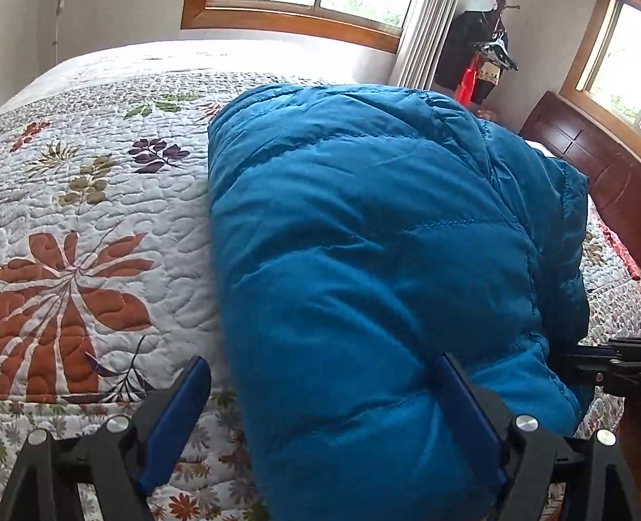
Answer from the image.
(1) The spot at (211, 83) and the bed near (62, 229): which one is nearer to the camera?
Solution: bed near (62, 229)
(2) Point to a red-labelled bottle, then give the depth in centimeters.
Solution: not in this picture
